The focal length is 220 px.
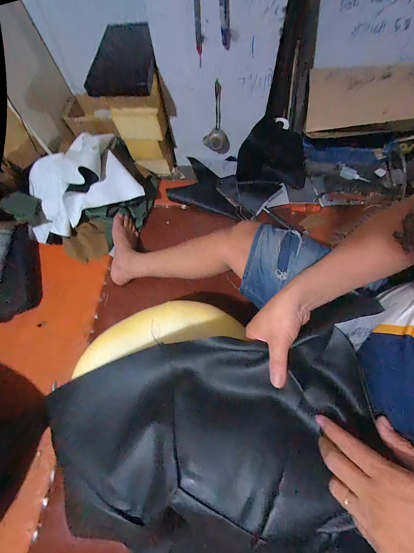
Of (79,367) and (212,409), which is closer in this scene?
(212,409)

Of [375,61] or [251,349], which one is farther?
[375,61]

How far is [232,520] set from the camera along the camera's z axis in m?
0.268

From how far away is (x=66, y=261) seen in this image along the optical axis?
0.759 m

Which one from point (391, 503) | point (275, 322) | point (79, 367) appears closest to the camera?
point (391, 503)

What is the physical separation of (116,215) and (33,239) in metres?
0.314

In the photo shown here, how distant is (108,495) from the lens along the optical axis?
0.331 meters

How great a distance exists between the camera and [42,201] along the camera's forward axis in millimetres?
771

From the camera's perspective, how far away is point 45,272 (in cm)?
75.9

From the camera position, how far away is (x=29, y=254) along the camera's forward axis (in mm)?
755

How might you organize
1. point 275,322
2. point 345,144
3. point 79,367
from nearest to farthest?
point 275,322 < point 79,367 < point 345,144

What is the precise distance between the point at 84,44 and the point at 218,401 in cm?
109.2

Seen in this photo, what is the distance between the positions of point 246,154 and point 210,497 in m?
0.834

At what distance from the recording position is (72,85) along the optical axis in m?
0.844

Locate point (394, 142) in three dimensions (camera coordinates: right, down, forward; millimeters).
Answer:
(643, -458, 752)

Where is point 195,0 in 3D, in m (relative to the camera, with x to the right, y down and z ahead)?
(-0.026, -0.609, 0.483)

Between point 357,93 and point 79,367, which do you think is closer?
point 79,367

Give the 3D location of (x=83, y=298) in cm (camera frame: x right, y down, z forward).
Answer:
(-41.7, 7.4, 73.8)

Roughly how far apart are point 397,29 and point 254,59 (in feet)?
1.226

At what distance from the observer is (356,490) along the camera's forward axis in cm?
22.5

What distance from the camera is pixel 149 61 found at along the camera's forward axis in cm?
64.2

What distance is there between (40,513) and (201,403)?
0.573 metres

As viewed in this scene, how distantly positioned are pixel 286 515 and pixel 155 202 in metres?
0.866
